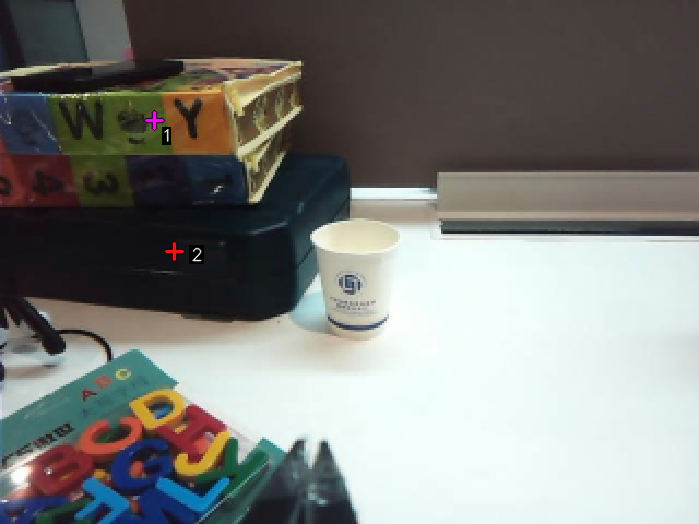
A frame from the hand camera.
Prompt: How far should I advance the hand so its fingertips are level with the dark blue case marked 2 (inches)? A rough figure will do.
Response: 12 inches

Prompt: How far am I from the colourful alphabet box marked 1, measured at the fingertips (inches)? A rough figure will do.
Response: 15 inches

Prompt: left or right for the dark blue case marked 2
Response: left

